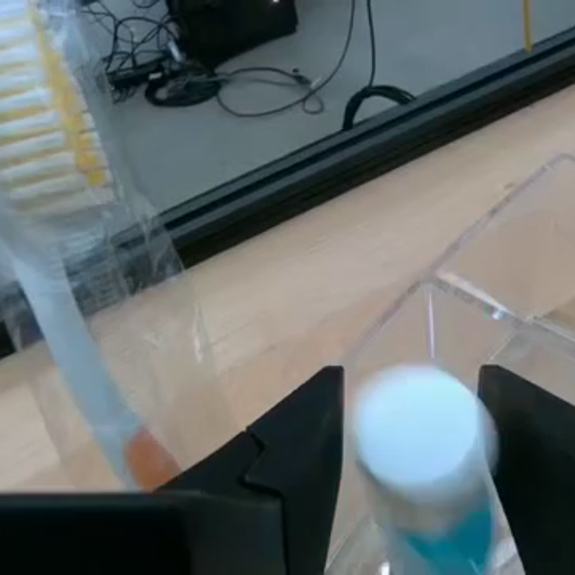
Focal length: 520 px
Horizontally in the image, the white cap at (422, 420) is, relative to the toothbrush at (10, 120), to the right.
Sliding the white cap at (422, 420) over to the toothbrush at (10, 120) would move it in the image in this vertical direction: up.
